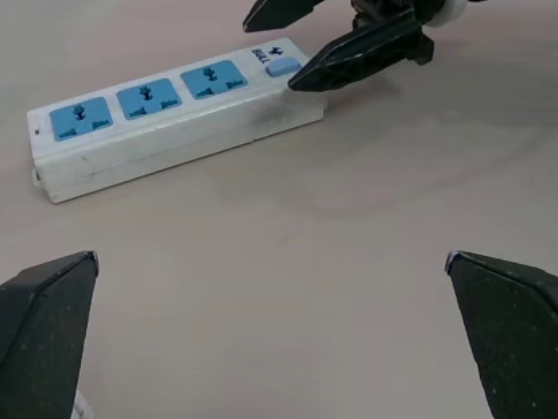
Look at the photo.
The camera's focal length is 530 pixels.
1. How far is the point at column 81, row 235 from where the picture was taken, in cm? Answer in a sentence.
From the viewpoint of this photo, the point at column 81, row 235 is 27.7 cm away.
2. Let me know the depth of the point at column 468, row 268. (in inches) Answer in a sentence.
The depth of the point at column 468, row 268 is 3.9 in.
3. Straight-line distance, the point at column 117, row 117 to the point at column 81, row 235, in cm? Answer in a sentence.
The estimated distance from the point at column 81, row 235 to the point at column 117, row 117 is 7.1 cm.
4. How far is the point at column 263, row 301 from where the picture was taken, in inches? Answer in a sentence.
The estimated depth of the point at column 263, row 301 from the camera is 9.6 in.
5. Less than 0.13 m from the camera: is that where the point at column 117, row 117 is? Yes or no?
No.
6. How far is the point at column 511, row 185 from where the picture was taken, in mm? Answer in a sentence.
The point at column 511, row 185 has a depth from the camera of 290 mm.
